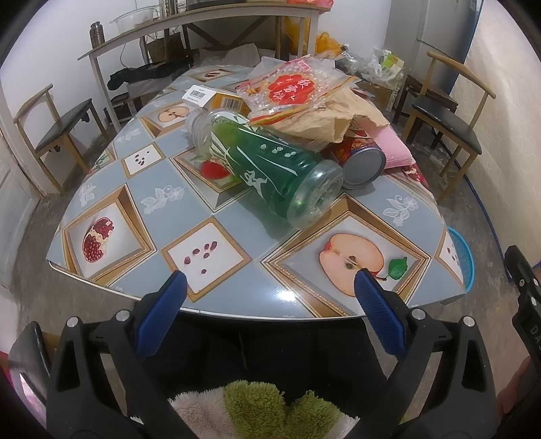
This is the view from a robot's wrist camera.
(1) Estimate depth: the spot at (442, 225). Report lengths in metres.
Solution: About 0.205 m.
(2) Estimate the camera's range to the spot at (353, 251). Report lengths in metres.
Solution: Looks like 0.193 m.
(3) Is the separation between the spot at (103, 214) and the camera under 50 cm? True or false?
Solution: true
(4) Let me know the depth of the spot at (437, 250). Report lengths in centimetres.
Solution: 18.4 cm.
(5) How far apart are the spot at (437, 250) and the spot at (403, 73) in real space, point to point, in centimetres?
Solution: It's about 166.8 cm.
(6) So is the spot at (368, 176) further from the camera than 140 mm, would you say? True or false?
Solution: true
